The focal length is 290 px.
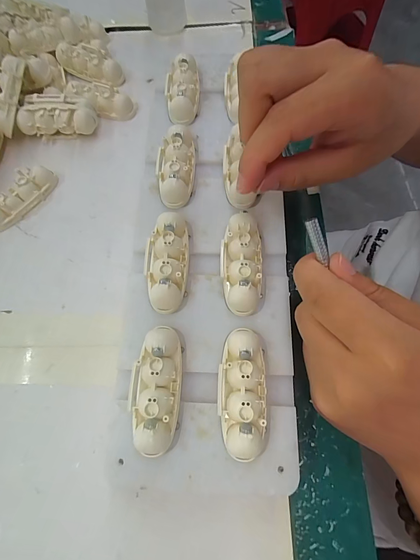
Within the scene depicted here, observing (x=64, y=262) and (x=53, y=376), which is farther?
(x=64, y=262)

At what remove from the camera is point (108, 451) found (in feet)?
0.50

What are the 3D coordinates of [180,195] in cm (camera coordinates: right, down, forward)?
(-2.0, -5.7, 19.5)

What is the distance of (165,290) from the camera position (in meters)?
0.17

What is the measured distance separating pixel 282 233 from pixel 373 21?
139.3 centimetres

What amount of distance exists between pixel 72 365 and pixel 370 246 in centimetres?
33.1

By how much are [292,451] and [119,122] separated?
0.28 meters

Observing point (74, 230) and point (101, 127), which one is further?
point (101, 127)

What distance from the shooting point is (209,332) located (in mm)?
172

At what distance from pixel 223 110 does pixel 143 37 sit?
14.9 cm

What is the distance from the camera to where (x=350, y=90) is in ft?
0.42

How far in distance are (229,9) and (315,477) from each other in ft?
1.37

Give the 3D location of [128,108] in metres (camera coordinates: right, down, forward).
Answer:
(-0.070, -0.149, 0.251)

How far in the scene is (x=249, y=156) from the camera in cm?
14.4

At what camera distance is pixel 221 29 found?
0.29m

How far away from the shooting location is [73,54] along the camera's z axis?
0.837ft

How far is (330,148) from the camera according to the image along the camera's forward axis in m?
0.16

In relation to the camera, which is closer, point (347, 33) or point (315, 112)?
point (315, 112)

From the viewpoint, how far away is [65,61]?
257 mm

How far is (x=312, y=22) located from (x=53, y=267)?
4.497ft

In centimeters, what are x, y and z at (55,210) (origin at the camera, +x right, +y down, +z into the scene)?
(-12.1, -5.5, 22.8)

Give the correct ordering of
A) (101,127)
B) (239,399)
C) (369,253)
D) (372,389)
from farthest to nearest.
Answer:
(369,253)
(101,127)
(239,399)
(372,389)

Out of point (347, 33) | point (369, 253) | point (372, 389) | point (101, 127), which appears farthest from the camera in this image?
point (347, 33)
